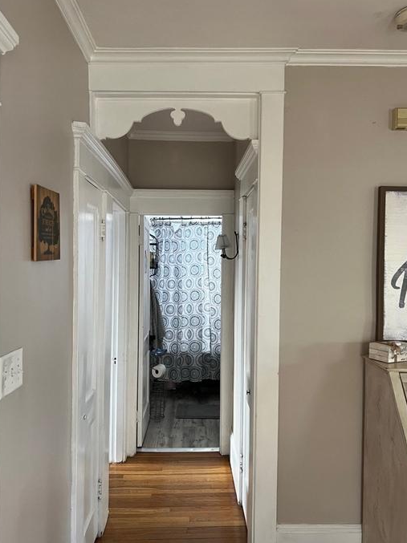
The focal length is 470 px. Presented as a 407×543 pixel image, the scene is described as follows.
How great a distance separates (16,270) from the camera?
141 centimetres

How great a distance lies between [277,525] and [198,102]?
2207 millimetres

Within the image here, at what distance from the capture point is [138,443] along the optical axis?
3.97 metres

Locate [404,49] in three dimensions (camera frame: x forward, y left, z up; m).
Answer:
(2.27, -0.97, 1.08)

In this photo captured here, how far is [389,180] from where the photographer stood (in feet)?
7.83

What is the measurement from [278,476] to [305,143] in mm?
1709

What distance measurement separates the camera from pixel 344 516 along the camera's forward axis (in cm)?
241

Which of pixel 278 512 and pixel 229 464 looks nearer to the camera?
pixel 278 512

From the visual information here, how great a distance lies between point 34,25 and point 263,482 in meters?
2.23

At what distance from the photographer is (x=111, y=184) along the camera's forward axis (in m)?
2.96

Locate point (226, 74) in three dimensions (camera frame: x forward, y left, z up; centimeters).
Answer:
(234, -12, 98)

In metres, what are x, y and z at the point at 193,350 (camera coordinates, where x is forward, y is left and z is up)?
(5.84, 0.13, -0.99)

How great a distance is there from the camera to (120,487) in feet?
10.9

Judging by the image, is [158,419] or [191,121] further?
[158,419]

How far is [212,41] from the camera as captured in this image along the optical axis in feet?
7.20

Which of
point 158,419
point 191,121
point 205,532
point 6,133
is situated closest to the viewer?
point 6,133

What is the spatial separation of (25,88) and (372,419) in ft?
6.73

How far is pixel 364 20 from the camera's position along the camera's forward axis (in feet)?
6.57

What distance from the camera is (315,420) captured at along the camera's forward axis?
7.93 ft

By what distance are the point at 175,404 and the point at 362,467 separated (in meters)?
3.25

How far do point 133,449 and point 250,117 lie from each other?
2.80 metres

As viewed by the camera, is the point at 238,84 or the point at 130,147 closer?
the point at 238,84

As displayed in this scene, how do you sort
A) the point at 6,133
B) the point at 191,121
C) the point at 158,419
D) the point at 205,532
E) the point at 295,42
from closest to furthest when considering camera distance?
the point at 6,133, the point at 295,42, the point at 205,532, the point at 191,121, the point at 158,419
